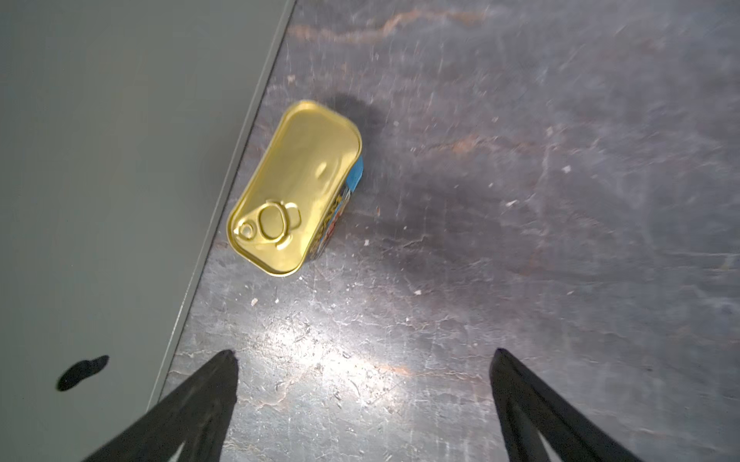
Q: Range to point [276, 262]?
(A) 161 mm (B) 247 mm
A: A
Q: Point [268, 241] and point [475, 42]: which is further from the camera?
(A) point [475, 42] (B) point [268, 241]
A: A
Q: For this image, determine the depth of point [477, 162].
(A) 82 mm (B) 128 mm (C) 201 mm (D) 316 mm
A: C
Q: Let me know the depth of point [460, 219].
(A) 199 mm (B) 395 mm
A: A
